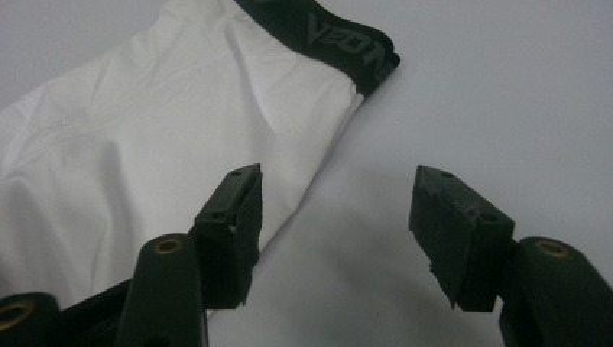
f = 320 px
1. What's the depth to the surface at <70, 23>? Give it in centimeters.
about 25.4 centimeters
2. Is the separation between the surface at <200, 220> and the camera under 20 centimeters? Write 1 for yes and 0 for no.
1
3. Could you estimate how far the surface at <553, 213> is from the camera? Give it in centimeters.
about 13.6 centimeters
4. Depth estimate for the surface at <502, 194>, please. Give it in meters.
about 0.143 meters
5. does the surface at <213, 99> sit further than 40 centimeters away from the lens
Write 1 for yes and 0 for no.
0
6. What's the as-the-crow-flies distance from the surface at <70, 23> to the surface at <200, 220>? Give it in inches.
about 11.1 inches
